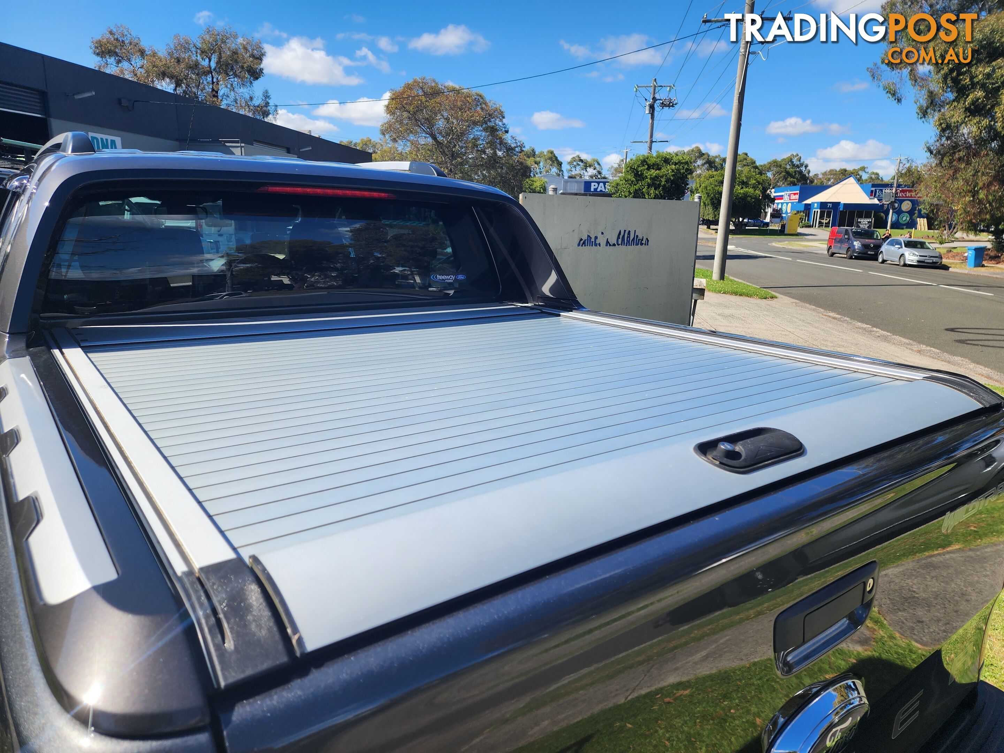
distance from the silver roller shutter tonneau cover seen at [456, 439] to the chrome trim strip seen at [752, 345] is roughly 3 feet
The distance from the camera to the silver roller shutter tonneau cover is 5 feet.
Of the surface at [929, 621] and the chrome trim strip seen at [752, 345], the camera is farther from the chrome trim strip seen at [752, 345].
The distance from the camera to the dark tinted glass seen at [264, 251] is 8 feet.
